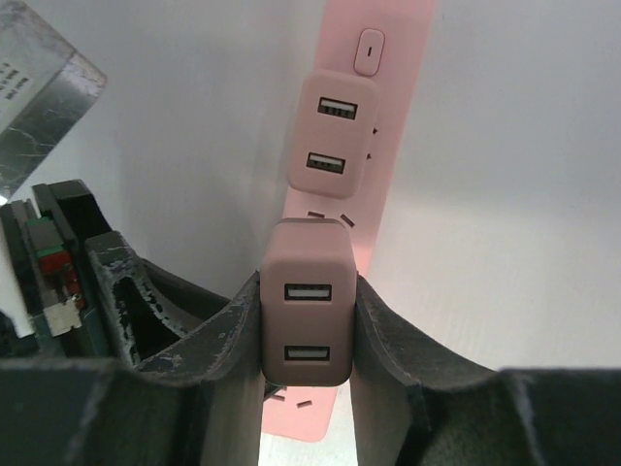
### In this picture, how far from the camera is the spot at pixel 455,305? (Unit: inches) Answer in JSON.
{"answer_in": 9.0}

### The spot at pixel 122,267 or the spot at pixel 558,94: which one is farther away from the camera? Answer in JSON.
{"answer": "spot at pixel 558,94"}

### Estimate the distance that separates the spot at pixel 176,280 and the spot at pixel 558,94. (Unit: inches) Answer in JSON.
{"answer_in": 7.9}

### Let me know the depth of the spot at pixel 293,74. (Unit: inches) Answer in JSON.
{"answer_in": 8.1}

